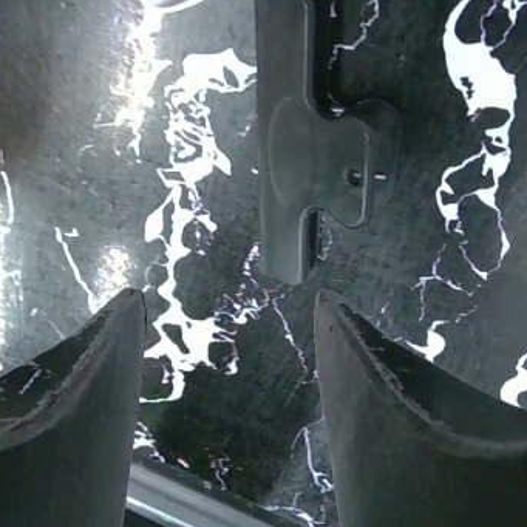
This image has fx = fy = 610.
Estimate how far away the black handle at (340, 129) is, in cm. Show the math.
Real size ~ 4.5 cm
Opposite edges: (257, 132), (399, 128)
Size in pixels = sqrt((399 - 257)**2 + (132 - 128)**2) = 142 px
Depth = focal length * real size / size in pixels = 610 * 4.5 / 142 = 19.3 cm
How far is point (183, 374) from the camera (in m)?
0.274
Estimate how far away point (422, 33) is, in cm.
17.0
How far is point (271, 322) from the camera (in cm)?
24.1
